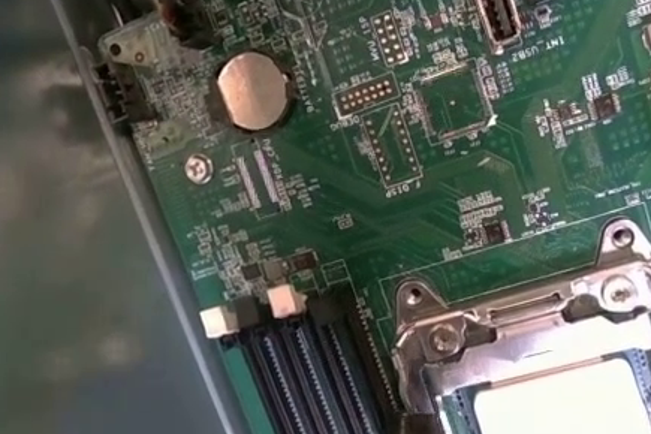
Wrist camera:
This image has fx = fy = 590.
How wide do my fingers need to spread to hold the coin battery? 1.9 centimeters.
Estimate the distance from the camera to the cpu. 15.7 centimeters.
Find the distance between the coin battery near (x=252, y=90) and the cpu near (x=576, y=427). 12.5 centimeters.
